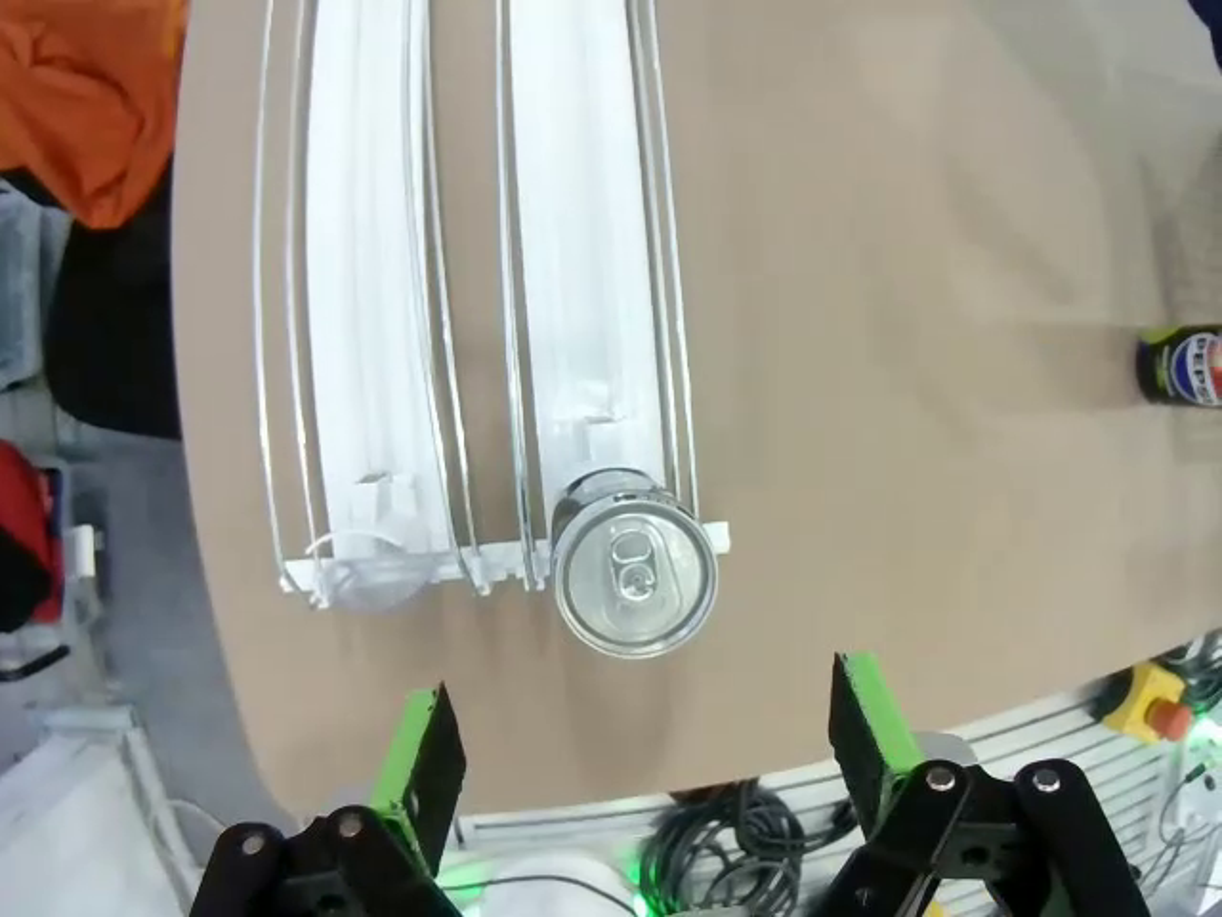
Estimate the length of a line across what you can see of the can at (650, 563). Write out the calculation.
Real size ≈ 5.3 cm
Edges: (552, 563), (715, 563)
Apparent size = 715 - 552 = 163 px
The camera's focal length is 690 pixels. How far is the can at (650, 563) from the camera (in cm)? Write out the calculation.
Distance = focal length * real size / apparent size = 690 * 5.3 / 163 = 22.4 cm
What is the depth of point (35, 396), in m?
1.156
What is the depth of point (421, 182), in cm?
33.6
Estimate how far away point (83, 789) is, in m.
1.049
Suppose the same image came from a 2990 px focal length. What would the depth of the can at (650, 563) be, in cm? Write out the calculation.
Distance = focal length * real size / apparent size = 2990 * 5.3 / 163 = 97.2 cm
